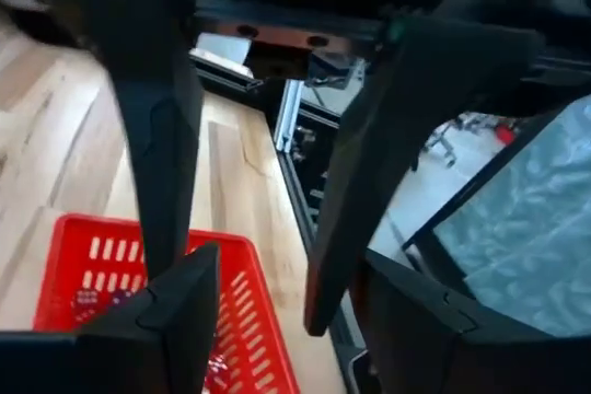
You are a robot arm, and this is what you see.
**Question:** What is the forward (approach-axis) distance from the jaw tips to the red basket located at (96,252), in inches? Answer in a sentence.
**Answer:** To be level with the red basket located at (96,252), the gripper must still advance 3.2 in.

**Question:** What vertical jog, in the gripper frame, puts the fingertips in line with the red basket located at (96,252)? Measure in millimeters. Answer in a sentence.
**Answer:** The TCP, moving up or down in gripper coordinates to center on the red basket located at (96,252), needs to go 40 mm down.

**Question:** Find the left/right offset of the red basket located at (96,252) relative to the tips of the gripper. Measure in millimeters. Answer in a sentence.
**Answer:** For the fingers to line up with the red basket located at (96,252), the hand should shift 97 mm left.

